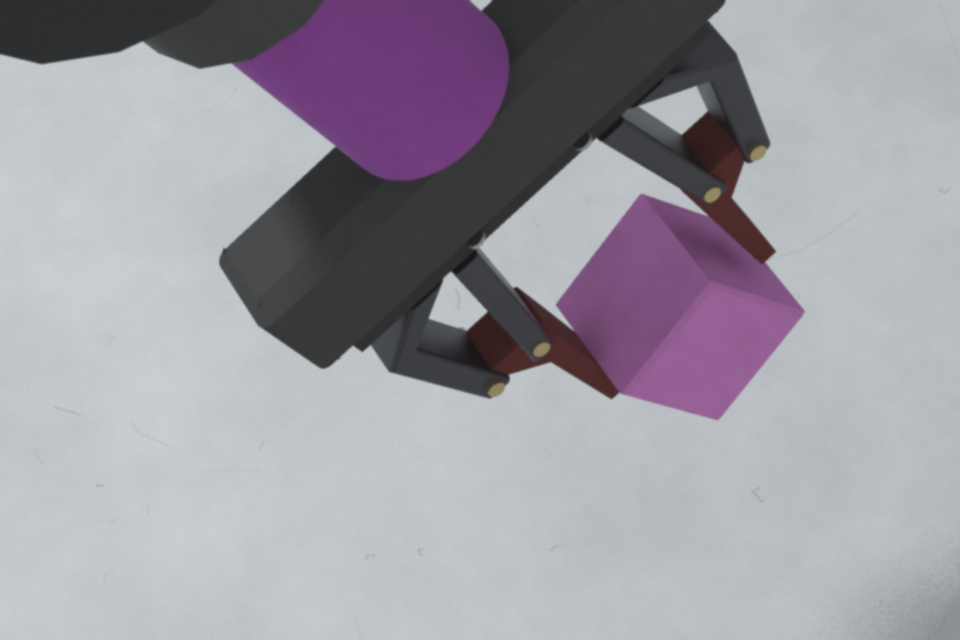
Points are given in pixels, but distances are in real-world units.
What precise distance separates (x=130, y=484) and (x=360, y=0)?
0.36m

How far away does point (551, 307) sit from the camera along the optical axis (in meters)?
1.02

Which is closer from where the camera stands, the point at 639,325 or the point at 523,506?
the point at 639,325

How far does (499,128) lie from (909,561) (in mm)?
307

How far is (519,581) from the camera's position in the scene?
974mm

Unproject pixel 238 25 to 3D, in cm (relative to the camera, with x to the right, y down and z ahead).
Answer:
(-4.9, -6.0, 64.4)

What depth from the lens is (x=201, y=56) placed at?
0.66 meters

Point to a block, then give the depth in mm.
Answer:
(678, 309), 793 mm

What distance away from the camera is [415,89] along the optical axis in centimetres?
68.9

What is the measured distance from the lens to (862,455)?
993mm

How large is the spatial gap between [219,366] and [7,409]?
68 mm

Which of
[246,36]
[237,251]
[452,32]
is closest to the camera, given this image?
[246,36]

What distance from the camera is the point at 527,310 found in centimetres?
77.8

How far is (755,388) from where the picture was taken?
1.00 m

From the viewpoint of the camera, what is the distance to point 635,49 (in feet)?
2.38

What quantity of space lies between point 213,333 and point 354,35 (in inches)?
14.11

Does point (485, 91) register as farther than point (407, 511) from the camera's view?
No

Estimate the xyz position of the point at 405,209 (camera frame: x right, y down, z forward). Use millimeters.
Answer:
(-17, -25, 725)
